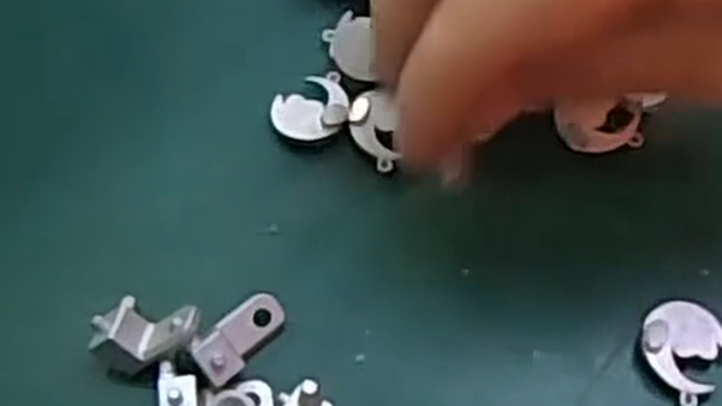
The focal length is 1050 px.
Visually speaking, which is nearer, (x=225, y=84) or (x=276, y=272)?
(x=276, y=272)

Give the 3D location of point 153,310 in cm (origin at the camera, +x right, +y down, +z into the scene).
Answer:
(-4.7, 2.4, 24.0)

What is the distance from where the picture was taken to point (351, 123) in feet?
0.856

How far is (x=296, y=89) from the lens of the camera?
26.9 cm

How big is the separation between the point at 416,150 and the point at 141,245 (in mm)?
71

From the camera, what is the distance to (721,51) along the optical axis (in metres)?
0.196

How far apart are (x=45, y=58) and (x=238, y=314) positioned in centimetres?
9.1

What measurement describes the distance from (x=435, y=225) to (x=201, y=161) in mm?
60

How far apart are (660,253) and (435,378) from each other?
6.2 cm

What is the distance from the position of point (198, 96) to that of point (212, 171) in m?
0.023

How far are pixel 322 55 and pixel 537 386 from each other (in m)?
0.102

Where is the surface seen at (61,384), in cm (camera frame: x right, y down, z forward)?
(-6.5, 3.9, 23.0)

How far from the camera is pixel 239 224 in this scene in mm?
252

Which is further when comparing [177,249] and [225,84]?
[225,84]

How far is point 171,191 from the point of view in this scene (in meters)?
0.255

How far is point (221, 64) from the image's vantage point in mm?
275

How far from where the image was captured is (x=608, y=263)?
0.816ft

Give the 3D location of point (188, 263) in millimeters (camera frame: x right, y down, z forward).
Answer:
(-40, 14, 246)

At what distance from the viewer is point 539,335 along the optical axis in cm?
23.9

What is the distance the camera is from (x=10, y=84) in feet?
0.880

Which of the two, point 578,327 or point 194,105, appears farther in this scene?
point 194,105
